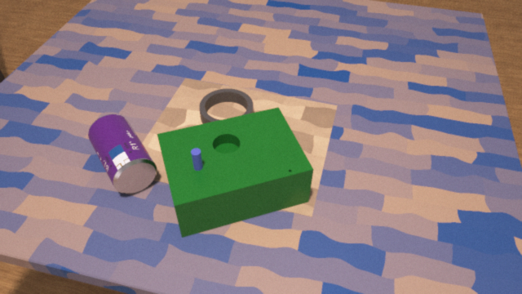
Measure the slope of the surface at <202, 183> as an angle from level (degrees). about 0 degrees
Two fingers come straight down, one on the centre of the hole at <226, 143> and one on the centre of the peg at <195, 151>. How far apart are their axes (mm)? about 57 mm
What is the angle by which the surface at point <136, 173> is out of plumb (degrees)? about 0 degrees
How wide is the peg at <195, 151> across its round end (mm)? about 13 mm
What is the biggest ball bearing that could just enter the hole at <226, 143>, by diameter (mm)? about 40 mm
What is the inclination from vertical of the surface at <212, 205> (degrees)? about 0 degrees
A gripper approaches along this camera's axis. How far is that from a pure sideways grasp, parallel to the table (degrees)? about 46 degrees
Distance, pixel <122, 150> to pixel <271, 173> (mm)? about 218 mm
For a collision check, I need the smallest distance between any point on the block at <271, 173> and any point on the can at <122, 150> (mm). about 12 mm
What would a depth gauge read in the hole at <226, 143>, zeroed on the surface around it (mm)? about 19 mm
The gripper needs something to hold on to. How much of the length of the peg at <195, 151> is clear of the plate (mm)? about 31 mm
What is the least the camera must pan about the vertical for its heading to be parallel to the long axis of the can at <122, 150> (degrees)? about 34 degrees
